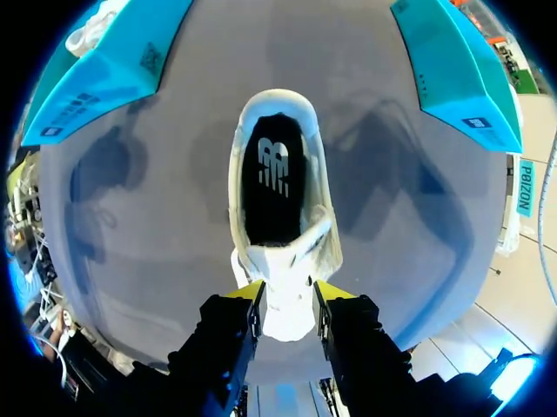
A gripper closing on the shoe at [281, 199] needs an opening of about 7.5 cm.
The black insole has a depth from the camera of 17.1 cm.
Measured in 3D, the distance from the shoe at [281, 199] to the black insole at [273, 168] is 3.1 cm.
